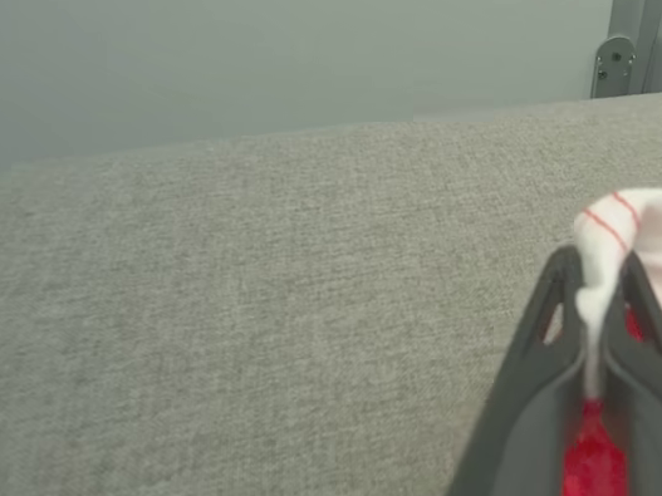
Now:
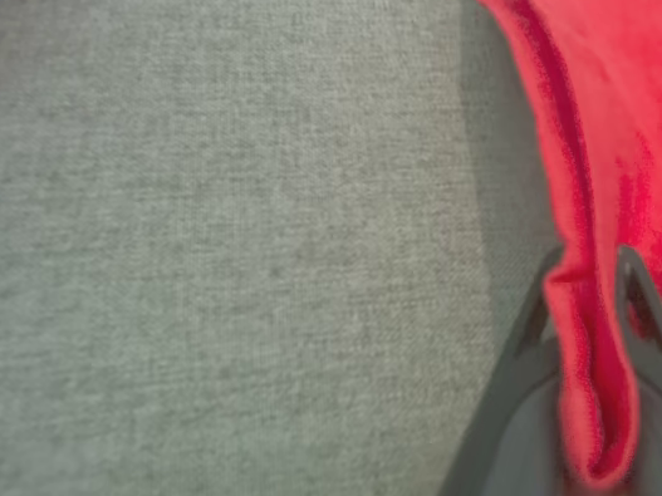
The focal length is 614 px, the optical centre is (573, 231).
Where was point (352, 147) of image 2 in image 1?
out of view
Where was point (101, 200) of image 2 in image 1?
out of view
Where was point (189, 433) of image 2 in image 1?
out of view
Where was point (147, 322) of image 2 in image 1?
out of view
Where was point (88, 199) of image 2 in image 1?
out of view
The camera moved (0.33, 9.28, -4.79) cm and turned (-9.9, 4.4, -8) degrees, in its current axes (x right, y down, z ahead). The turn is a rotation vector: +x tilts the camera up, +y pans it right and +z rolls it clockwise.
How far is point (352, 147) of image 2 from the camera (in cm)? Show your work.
Same point in image 1: out of view, so can't triangulate
Depth ≈ 12.4 cm
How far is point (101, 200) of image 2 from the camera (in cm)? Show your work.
Same point in image 1: out of view, so can't triangulate
Depth ≈ 10.6 cm
